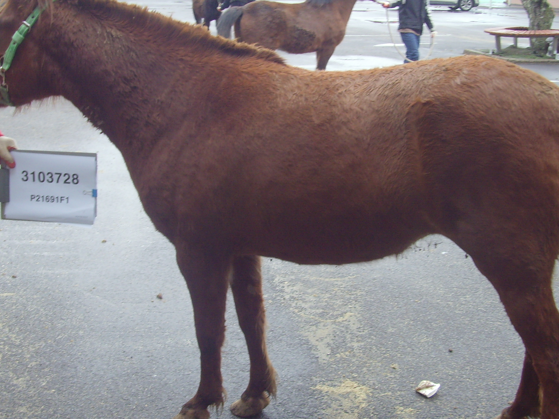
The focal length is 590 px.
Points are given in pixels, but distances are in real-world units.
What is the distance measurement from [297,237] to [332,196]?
245mm

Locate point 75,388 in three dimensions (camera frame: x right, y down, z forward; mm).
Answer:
(-1017, 890, 2908)

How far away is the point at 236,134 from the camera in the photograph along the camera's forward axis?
232 centimetres

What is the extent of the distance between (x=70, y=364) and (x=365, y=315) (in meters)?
1.75

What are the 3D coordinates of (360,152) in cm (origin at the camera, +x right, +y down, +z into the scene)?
(29, -21, 218)

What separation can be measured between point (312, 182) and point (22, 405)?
70.2 inches

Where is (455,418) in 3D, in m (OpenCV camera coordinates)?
(0.80, 0.95, 2.76)

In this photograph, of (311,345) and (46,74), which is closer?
(46,74)

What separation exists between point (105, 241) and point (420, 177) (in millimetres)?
3241

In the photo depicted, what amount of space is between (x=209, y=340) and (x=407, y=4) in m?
9.28

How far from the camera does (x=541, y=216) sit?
210cm

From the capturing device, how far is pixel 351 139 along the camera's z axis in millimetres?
2195

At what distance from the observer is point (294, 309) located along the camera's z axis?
3771 millimetres

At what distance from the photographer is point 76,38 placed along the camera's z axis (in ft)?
7.88

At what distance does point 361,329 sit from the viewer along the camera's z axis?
3533 mm

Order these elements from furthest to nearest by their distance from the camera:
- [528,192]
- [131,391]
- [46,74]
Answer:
[131,391], [46,74], [528,192]

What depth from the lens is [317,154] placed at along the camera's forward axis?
7.29ft

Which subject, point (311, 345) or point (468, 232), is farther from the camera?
point (311, 345)

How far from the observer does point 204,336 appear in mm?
2579

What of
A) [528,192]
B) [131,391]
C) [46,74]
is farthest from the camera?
[131,391]

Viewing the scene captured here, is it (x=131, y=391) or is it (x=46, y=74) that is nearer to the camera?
(x=46, y=74)

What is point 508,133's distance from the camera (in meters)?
2.07

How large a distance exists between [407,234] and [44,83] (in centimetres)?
164
